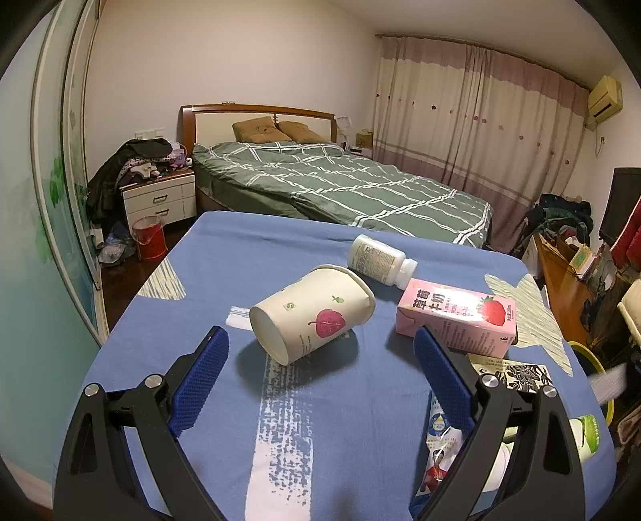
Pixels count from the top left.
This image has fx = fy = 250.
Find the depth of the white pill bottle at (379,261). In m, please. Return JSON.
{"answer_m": 0.30}

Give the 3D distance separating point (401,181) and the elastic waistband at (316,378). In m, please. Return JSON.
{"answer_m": null}

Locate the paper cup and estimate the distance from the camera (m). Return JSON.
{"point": [313, 316], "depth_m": 0.19}

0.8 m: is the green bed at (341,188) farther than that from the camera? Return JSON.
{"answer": true}

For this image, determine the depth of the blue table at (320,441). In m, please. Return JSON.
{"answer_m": 0.15}

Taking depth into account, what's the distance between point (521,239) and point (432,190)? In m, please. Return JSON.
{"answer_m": 1.41}

